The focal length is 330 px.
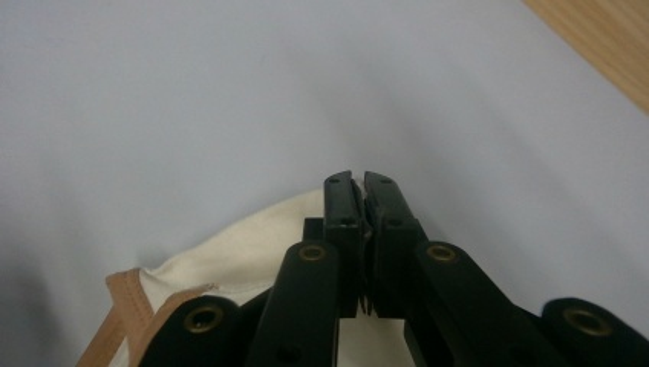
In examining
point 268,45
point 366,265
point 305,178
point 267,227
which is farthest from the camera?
point 268,45

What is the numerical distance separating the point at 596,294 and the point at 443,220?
0.066 m

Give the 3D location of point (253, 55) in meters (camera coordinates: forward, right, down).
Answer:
(0.173, -0.037, -0.066)

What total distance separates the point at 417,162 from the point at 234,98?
0.093m

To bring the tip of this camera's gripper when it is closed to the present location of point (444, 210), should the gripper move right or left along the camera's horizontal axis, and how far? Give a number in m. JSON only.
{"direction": "right", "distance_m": 0.044}

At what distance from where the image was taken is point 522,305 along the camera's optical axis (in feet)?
0.436

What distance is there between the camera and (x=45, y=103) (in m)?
0.163

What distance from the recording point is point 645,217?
145 millimetres

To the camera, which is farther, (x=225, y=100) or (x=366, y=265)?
(x=225, y=100)

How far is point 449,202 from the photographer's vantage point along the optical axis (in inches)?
5.79

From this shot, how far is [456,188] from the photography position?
0.149 metres

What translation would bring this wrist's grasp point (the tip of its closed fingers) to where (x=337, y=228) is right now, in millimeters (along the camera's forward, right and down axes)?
(-31, -6, 5)

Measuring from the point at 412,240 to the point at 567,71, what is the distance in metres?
0.157

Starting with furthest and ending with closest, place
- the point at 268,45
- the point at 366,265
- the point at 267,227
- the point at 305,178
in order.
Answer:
1. the point at 268,45
2. the point at 305,178
3. the point at 267,227
4. the point at 366,265

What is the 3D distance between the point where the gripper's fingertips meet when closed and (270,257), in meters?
0.036

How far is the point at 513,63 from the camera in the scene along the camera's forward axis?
0.564 ft

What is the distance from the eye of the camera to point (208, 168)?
152 millimetres

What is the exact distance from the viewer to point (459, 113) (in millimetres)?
162

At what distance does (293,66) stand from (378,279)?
0.414 ft

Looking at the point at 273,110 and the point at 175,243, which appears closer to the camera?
the point at 175,243

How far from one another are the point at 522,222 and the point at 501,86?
0.230ft

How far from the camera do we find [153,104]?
0.163 metres

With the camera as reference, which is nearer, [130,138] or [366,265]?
[366,265]

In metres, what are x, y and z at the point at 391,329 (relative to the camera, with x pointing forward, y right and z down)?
(0.102, 0.021, 0.045)

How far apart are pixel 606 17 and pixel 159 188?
28.1cm

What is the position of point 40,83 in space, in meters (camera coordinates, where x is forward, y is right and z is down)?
(0.167, -0.143, -0.051)

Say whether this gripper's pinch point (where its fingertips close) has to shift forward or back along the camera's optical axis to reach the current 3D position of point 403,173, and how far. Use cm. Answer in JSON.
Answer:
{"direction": "forward", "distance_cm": 3.9}
